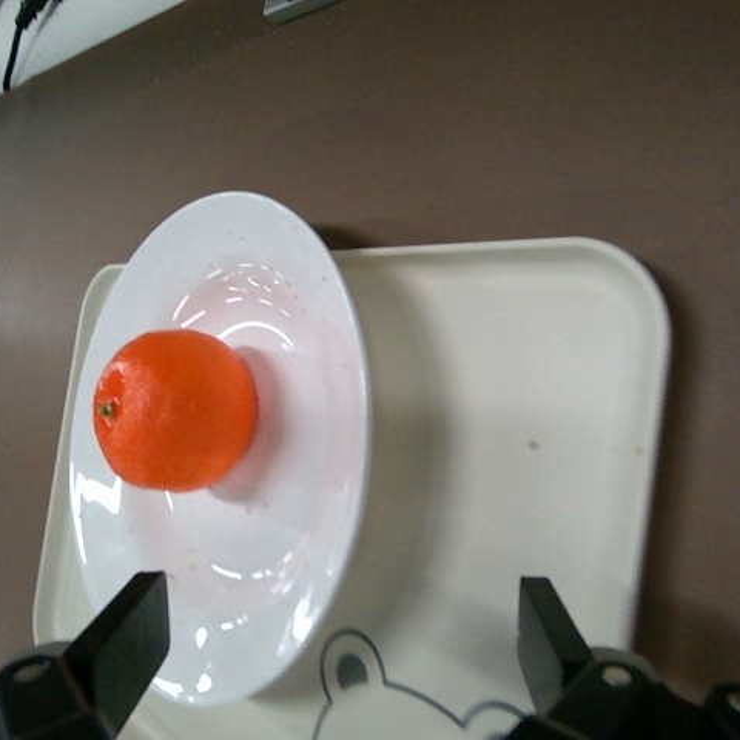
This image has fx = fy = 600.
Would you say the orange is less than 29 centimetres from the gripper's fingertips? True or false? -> True
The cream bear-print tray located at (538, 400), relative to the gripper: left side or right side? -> right
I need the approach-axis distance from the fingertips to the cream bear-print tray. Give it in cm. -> 4.2
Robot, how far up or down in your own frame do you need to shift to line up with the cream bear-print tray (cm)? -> up by 4.6
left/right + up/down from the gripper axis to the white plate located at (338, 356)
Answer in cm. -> left by 0.8 and up by 5.7
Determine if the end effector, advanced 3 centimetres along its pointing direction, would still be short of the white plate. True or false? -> True
